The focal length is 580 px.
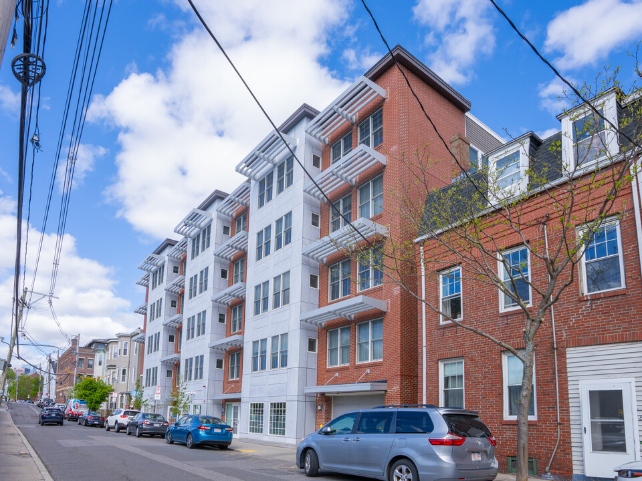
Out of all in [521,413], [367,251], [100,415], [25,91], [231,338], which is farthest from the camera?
[100,415]

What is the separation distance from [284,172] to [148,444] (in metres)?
14.1

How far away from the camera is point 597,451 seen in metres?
13.4

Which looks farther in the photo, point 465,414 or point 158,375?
point 158,375

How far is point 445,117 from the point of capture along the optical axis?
1005 inches

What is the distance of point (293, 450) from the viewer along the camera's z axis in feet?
77.3

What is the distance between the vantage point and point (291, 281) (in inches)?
1064

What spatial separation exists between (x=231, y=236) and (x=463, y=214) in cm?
2310

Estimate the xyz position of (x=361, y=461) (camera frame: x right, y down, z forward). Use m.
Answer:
(0.87, 4.80, 12.66)

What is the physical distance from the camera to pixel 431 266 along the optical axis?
19.4 meters

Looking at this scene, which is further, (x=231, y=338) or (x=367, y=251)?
(x=231, y=338)

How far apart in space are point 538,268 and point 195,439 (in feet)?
47.4

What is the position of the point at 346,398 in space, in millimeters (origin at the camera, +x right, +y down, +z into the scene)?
(1063, 6538, 24179)

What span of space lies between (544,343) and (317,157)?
626 inches

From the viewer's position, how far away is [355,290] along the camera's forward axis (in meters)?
24.1

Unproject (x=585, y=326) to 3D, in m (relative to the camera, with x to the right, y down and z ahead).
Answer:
(6.41, 2.08, 14.21)

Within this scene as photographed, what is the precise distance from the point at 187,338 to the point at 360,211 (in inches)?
796

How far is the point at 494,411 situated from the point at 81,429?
28.8 metres

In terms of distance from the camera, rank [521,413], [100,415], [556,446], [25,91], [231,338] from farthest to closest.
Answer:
[100,415], [231,338], [556,446], [521,413], [25,91]

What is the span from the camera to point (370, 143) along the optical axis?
2487cm

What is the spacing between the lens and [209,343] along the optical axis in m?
35.1

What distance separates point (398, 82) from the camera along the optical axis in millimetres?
23799
